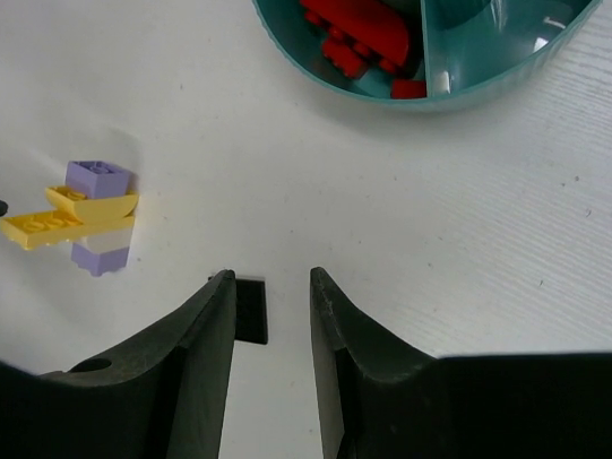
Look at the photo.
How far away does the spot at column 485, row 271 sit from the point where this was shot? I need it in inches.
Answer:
approximately 10.3 inches
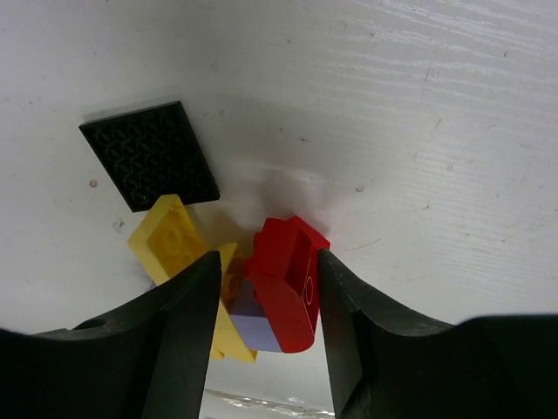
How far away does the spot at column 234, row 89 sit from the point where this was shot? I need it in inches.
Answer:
approximately 5.2 inches
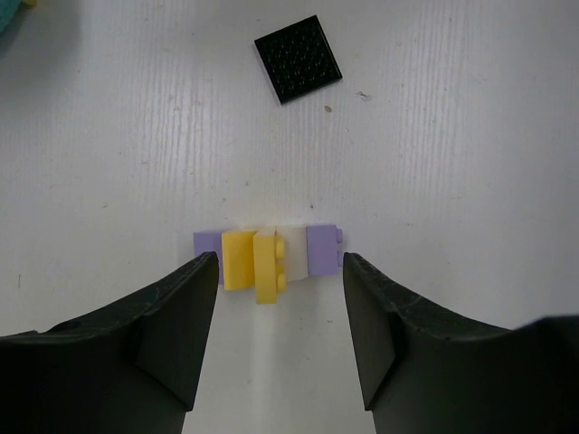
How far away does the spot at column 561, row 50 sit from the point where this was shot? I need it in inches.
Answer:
approximately 10.1 inches
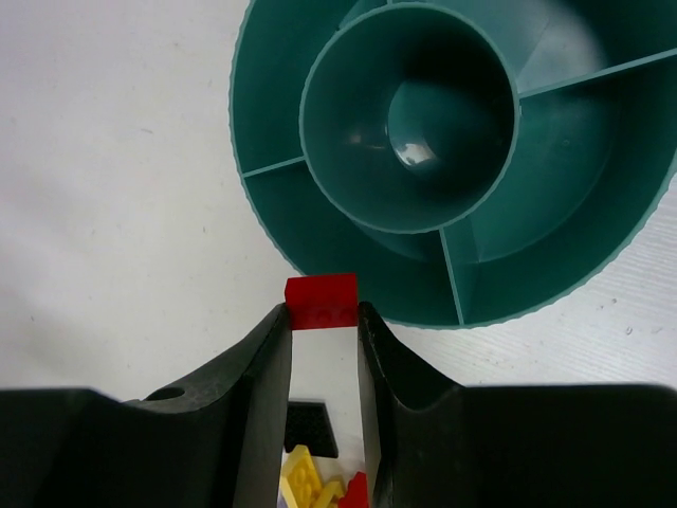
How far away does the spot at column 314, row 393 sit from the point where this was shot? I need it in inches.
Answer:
approximately 12.4 inches
